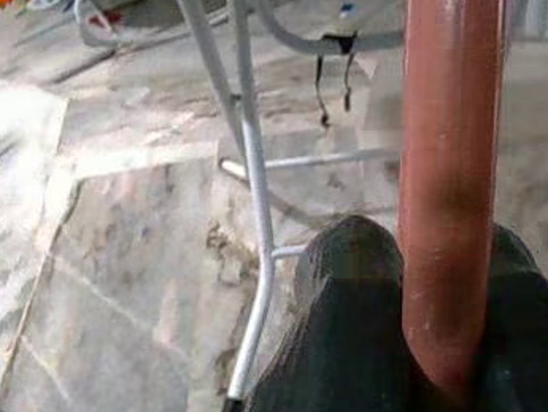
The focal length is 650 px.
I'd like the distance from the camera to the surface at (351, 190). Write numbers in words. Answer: one hundred twenty-nine centimetres
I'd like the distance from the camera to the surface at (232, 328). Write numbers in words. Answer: one hundred eight centimetres
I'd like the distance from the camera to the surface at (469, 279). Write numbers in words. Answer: six centimetres
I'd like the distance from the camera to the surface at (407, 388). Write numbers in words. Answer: six centimetres
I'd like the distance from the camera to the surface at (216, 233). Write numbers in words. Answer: one hundred twenty-six centimetres
